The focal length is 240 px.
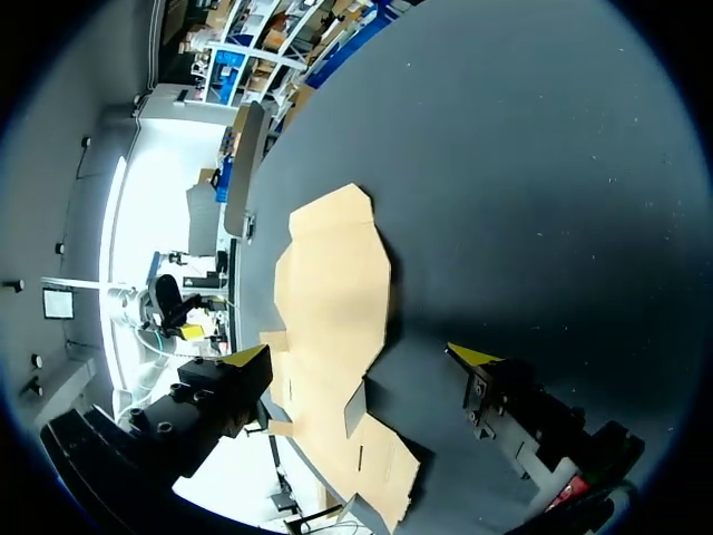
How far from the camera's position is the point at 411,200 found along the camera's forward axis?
167 mm

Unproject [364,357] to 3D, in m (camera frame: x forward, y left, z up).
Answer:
(0.192, -0.005, -0.077)

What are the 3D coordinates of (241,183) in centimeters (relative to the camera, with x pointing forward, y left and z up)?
(171.8, 99.5, 71.2)

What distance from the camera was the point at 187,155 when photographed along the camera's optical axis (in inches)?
98.04

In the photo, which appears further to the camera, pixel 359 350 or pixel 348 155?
pixel 348 155

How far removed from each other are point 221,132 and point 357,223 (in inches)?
150.92

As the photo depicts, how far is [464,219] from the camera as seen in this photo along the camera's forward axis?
0.13m

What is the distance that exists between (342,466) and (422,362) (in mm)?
209

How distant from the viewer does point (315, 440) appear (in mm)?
275

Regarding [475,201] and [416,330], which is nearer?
[475,201]

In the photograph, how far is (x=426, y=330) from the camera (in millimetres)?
151

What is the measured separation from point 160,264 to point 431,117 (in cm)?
230.3

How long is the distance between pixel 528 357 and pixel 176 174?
384.6cm

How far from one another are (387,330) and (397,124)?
17.9 cm

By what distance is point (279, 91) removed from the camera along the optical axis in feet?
8.26

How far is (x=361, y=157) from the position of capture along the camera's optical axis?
22.2 cm

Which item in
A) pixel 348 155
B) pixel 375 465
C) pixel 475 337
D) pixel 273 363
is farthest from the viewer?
pixel 273 363

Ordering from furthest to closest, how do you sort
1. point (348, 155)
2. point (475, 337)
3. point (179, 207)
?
point (179, 207) → point (348, 155) → point (475, 337)

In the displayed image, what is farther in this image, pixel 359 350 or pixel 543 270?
pixel 359 350

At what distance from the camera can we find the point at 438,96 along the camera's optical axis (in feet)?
0.47

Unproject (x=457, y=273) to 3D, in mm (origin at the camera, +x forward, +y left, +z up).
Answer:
(135, -60, -4)

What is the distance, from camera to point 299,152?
14.83 inches
